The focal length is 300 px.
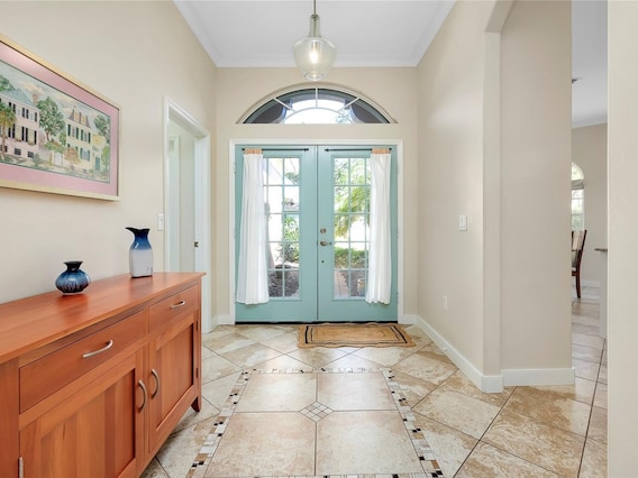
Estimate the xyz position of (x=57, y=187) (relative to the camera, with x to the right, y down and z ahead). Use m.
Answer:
(-1.15, -0.23, 1.38)

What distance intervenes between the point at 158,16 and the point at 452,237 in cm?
284

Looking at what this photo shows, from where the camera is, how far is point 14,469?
744 mm

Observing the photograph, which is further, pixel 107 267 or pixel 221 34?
pixel 221 34

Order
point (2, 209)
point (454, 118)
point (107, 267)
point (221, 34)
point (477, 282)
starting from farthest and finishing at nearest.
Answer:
point (221, 34) → point (454, 118) → point (477, 282) → point (107, 267) → point (2, 209)

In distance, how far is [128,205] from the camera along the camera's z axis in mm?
1935

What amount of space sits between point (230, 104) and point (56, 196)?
251 centimetres

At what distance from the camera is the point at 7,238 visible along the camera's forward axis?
3.90 ft

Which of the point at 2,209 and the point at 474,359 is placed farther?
the point at 474,359

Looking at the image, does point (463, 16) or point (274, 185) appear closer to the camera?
point (463, 16)

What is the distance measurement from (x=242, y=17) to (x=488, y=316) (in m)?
3.26

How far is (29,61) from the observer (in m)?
1.26

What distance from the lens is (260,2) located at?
2.63m

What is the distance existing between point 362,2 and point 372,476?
336cm

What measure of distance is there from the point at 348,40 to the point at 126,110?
90.6 inches

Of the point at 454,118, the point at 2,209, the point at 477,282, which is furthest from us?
the point at 454,118

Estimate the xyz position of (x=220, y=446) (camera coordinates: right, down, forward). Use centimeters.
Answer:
(-50, 106, 157)

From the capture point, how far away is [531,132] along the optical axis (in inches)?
79.8

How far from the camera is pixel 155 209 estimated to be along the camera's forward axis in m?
2.23

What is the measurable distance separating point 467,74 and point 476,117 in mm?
398

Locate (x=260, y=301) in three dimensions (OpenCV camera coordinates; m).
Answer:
(-0.67, 0.72, 3.50)

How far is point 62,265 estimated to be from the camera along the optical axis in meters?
1.43

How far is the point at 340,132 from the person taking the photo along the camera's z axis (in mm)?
3485
